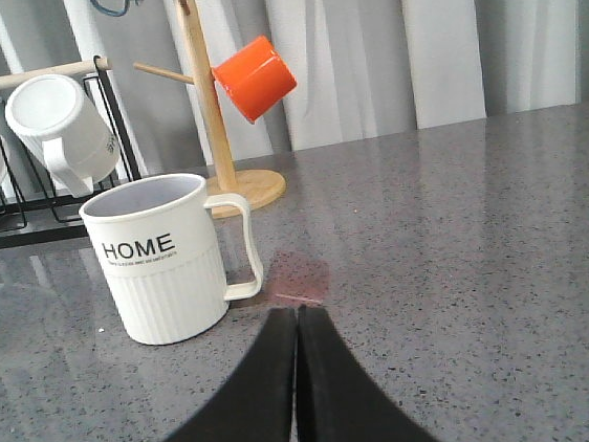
The photo places the cup @ (164, 257) at a depth of 0.323 meters.
Pixel (432, 433) sits 0.242 meters from the camera.
The depth of pixel (281, 251) is 0.454 meters.
In this photo, of pixel (588, 43) and pixel (569, 156), the more distant one is pixel (588, 43).
The estimated distance from pixel (432, 433) to the cup @ (164, 257) is 0.183 meters.
Weighing pixel (356, 238) against pixel (441, 354) for camera distance, the nearer is pixel (441, 354).
